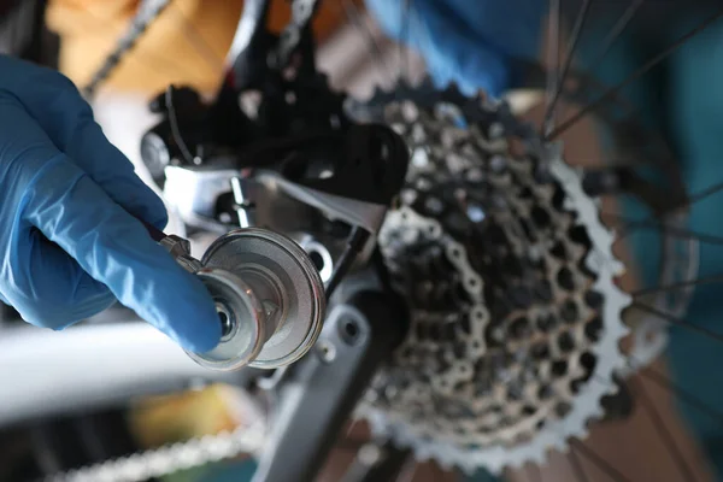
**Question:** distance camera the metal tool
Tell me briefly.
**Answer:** Its depth is about 35.1 centimetres.

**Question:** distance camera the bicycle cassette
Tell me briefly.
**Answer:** Its depth is about 48.6 centimetres.

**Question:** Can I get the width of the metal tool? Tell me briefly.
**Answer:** Maybe 5.0 centimetres.

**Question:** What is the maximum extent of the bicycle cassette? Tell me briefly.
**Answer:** I'd put the bicycle cassette at 16.1 centimetres.

